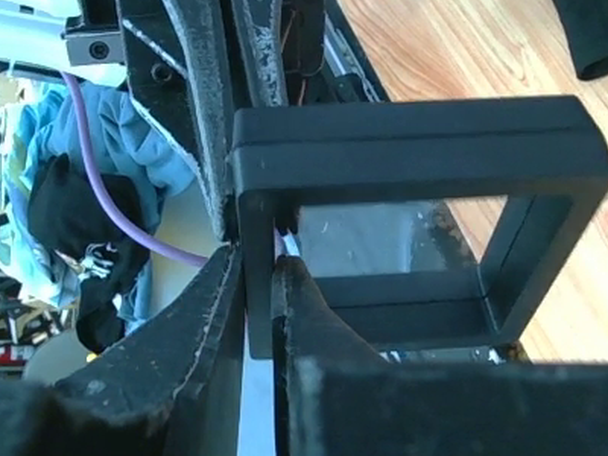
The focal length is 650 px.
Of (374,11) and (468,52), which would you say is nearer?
(468,52)

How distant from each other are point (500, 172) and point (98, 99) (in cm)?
64.4

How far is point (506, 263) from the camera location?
0.482 ft

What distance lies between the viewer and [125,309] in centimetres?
78.8

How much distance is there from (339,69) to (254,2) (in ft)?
1.137

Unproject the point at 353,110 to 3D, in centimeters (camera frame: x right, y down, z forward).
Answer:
(0.9, -2.2, 12.0)

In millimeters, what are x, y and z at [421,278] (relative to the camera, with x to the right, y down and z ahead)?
(28, 12, 158)

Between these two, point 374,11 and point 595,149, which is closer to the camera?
point 595,149

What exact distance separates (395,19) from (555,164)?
340mm

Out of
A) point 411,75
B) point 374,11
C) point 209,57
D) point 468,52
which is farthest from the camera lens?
point 374,11

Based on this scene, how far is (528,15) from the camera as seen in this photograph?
0.335 m

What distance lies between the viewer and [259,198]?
0.376ft

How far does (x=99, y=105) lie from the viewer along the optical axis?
2.255 feet

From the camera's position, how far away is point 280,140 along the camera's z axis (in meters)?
0.117

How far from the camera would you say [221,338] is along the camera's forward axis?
0.095m

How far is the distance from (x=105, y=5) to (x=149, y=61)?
2.4 cm

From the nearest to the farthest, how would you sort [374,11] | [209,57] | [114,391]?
1. [114,391]
2. [209,57]
3. [374,11]

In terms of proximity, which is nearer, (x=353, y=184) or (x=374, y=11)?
(x=353, y=184)

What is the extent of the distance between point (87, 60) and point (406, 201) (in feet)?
0.390

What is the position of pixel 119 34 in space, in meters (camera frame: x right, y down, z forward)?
(-0.055, -0.058, 0.190)

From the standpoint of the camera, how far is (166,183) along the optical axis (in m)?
0.708

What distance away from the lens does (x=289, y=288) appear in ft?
0.383

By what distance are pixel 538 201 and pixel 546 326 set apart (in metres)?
0.207
